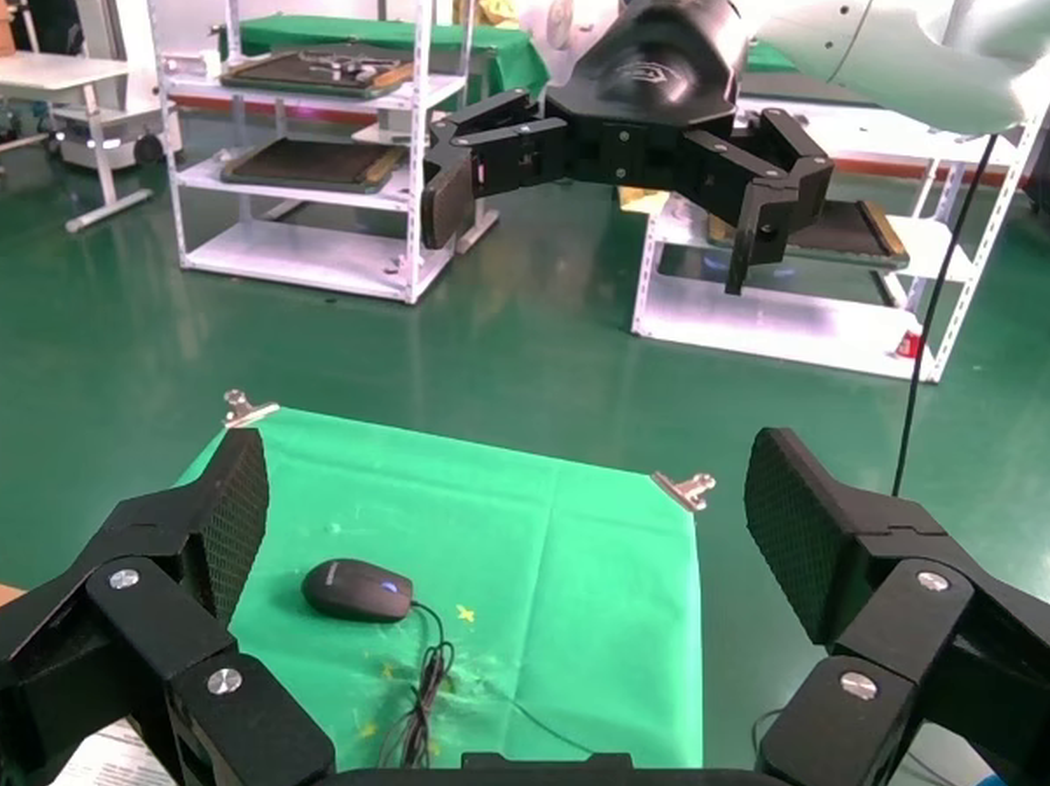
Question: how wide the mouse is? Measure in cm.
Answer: 5 cm

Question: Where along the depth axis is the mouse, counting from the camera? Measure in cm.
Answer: 67 cm

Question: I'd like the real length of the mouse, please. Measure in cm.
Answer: 10 cm

